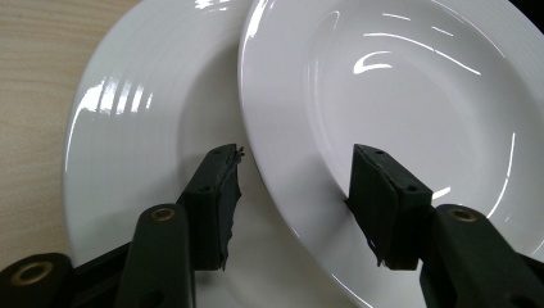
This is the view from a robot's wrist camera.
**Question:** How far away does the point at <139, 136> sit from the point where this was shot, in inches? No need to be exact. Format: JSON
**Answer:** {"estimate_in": 3}

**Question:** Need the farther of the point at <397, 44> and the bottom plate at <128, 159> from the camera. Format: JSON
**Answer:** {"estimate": "point at <397, 44>"}

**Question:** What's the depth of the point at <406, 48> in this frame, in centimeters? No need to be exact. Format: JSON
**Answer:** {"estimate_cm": 18}

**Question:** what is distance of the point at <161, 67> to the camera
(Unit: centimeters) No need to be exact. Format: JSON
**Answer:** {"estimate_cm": 10}

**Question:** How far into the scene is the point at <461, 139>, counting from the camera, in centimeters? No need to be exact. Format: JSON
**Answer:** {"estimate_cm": 17}

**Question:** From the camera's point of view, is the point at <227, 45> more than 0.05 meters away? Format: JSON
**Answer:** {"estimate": true}

